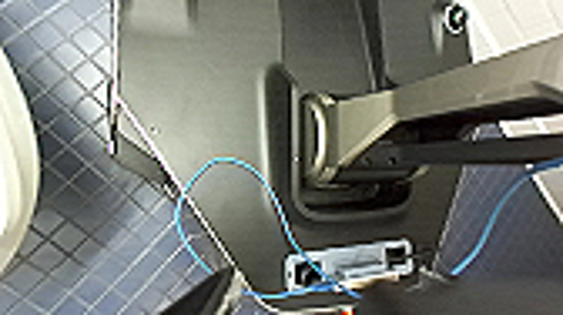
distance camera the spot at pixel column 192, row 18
41 cm

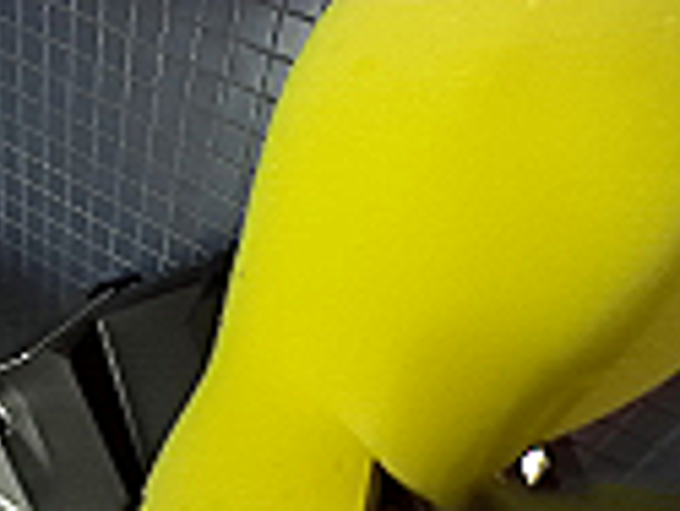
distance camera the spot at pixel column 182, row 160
68 cm

